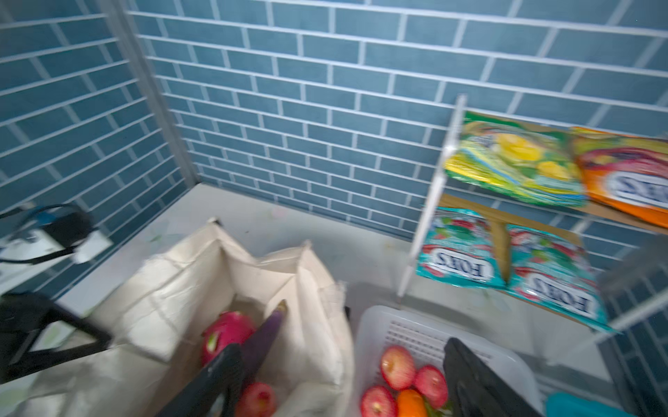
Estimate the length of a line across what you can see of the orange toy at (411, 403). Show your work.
True size ≈ 4.0 cm
Edge pixels: (397, 403), (423, 403)
Apparent size = 423 − 397 = 26 px
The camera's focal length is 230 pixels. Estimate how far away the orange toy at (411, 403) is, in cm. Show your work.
Depth = focal length × true size / apparent size = 230 × 4.0 / 26 = 35.4 cm
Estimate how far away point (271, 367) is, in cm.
40.0
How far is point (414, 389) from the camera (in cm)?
39.4
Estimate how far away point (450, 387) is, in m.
0.091
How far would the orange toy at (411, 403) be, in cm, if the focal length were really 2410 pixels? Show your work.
Depth = focal length × true size / apparent size = 2410 × 4.0 / 26 = 370.8 cm
